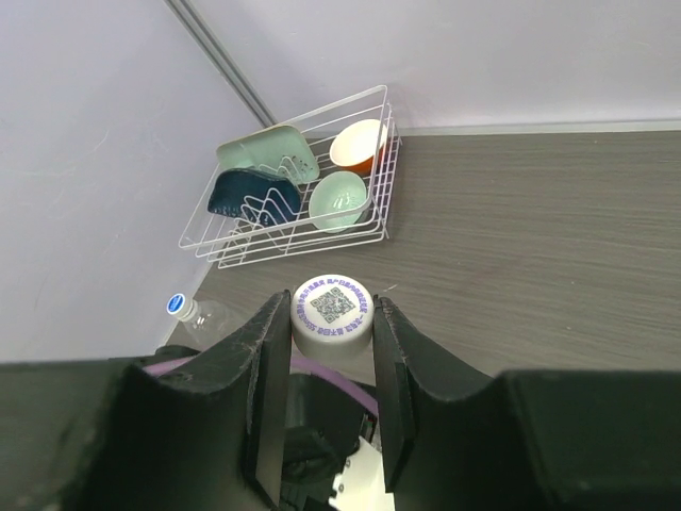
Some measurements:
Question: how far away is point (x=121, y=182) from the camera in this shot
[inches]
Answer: 30.9

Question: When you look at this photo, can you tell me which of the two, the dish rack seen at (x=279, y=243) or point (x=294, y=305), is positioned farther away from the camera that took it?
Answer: dish rack seen at (x=279, y=243)

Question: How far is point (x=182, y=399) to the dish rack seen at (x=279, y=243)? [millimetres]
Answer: 805

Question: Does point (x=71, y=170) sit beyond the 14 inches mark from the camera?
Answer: Yes

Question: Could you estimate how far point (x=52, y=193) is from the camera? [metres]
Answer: 0.695

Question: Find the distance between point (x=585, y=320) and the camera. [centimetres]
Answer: 50.7

